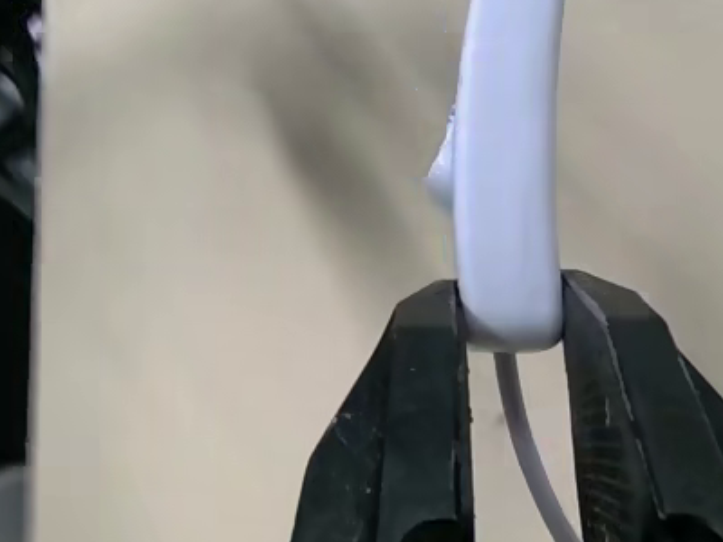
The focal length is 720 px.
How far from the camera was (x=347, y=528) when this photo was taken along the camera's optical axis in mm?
62

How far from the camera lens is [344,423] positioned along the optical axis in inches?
2.80

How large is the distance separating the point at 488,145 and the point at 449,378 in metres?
0.037

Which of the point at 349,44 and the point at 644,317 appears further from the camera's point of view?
the point at 349,44

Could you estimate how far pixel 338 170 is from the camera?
0.885 feet

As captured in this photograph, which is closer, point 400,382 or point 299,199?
point 400,382

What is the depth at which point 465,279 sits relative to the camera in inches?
3.63

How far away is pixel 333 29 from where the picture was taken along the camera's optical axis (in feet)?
1.021

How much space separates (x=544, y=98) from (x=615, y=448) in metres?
0.049

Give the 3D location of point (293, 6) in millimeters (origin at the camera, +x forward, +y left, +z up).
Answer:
(330, 31, 123)

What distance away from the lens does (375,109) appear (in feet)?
0.910

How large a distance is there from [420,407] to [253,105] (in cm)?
25.9

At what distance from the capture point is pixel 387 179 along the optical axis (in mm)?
257

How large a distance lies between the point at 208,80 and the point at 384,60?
0.292ft

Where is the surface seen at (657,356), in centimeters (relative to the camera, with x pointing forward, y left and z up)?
(7.1, -3.0, -0.9)

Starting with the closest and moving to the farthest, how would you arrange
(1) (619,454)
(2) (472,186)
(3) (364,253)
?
(1) (619,454) < (2) (472,186) < (3) (364,253)

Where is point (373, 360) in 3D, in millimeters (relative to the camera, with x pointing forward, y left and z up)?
(77, -1, -9)

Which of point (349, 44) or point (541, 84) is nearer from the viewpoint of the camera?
point (541, 84)

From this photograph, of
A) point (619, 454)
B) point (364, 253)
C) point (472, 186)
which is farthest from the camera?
point (364, 253)

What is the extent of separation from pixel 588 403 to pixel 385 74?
227mm

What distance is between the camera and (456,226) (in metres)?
0.095

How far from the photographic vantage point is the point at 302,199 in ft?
0.888

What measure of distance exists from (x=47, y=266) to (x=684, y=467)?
305mm
